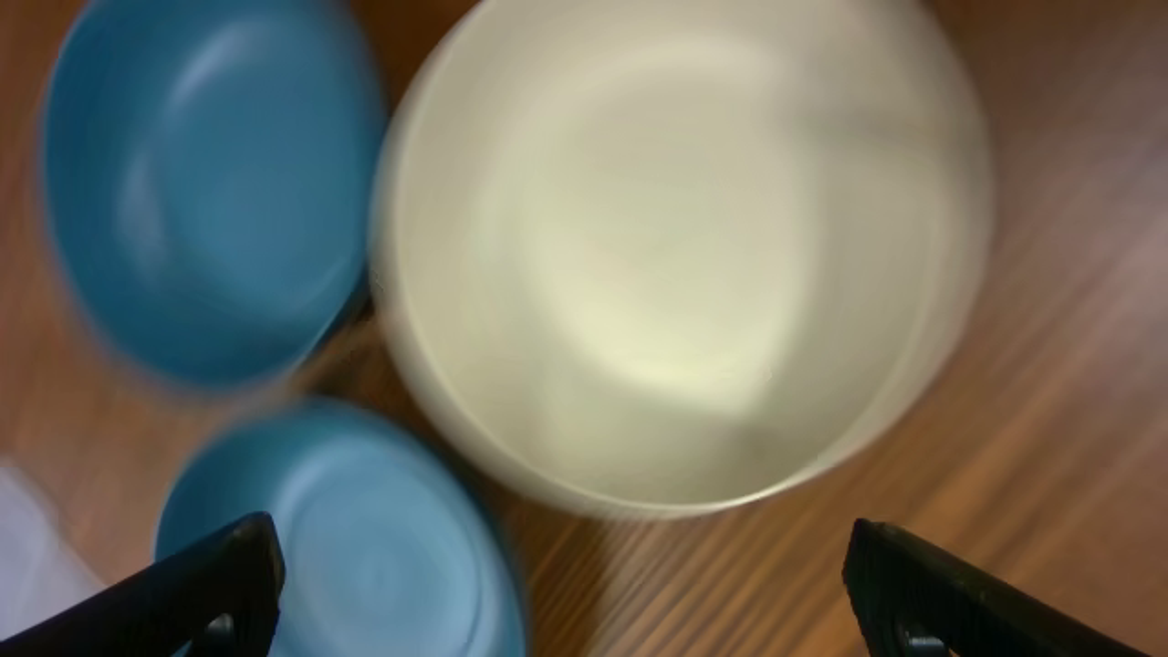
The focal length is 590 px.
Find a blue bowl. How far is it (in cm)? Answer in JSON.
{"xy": [212, 135], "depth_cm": 32.2}
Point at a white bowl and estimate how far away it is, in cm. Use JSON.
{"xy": [683, 218], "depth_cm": 24.8}
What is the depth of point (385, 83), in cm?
28.9
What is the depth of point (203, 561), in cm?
7.4
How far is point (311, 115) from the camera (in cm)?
30.5
